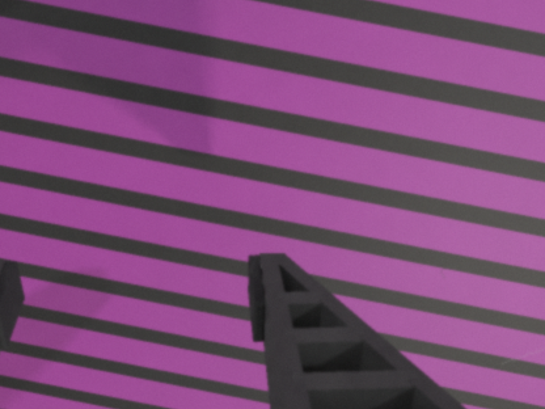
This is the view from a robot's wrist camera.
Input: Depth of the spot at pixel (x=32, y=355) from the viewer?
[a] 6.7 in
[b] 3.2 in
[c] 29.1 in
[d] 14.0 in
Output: a
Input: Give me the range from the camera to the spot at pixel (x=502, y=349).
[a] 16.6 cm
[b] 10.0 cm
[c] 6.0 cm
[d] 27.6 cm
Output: a
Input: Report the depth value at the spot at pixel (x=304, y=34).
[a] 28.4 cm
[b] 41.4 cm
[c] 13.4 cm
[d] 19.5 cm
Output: c
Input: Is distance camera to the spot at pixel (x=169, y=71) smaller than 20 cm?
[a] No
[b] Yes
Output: b
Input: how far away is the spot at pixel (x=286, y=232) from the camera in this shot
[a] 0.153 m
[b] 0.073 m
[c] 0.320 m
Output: a
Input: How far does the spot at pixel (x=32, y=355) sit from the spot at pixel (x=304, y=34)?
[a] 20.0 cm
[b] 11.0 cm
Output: b
